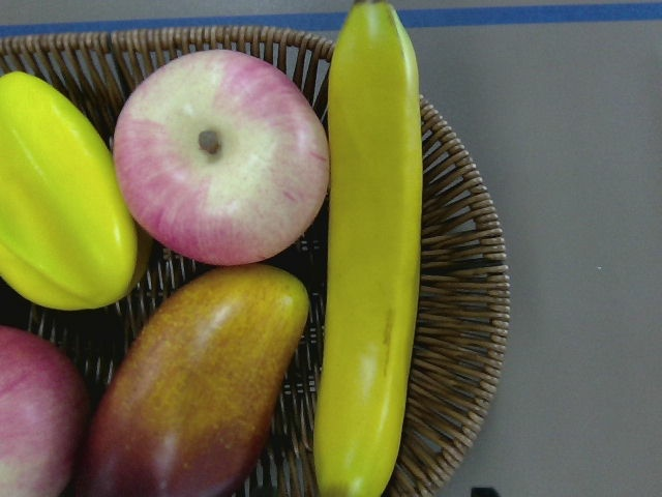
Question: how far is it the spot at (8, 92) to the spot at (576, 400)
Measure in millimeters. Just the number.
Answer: 289

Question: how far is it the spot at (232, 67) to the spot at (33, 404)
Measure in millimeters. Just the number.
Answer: 137

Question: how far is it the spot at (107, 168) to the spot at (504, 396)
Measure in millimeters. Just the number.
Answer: 210

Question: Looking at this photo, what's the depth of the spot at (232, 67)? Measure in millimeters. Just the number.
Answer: 170

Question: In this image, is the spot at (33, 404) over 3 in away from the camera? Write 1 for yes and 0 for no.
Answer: 1

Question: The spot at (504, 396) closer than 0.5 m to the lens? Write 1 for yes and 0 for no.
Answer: 1

